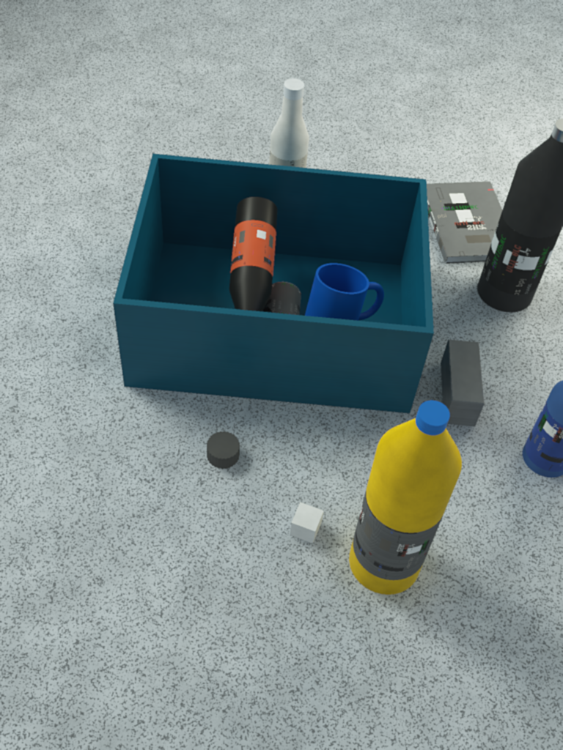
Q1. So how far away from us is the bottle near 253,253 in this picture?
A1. Roughly 1.22 m

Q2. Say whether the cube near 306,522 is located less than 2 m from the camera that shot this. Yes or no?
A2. Yes

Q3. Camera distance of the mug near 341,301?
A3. Roughly 1.12 m

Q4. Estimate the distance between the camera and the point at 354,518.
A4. Roughly 1.11 m

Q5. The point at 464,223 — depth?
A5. Roughly 1.45 m

